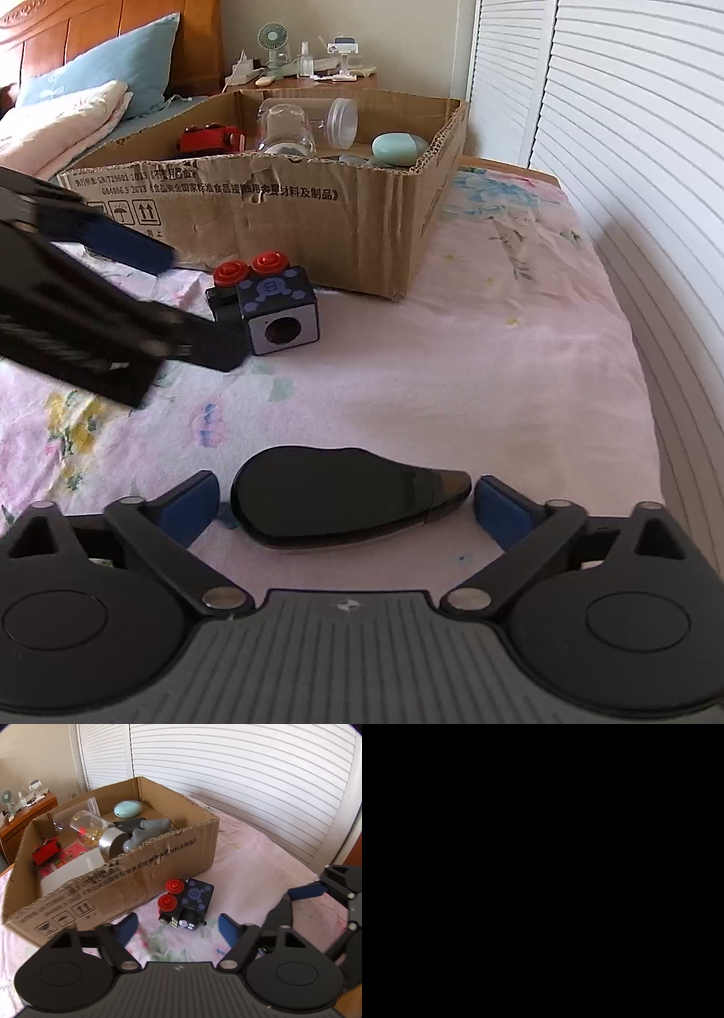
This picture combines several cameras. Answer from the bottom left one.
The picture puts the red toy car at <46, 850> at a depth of 0.183 m.
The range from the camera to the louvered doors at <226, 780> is 0.395 m.
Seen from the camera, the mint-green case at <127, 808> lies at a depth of 0.282 m.
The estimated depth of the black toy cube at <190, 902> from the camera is 0.162 m.
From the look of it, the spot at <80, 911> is 0.136 m from the camera.
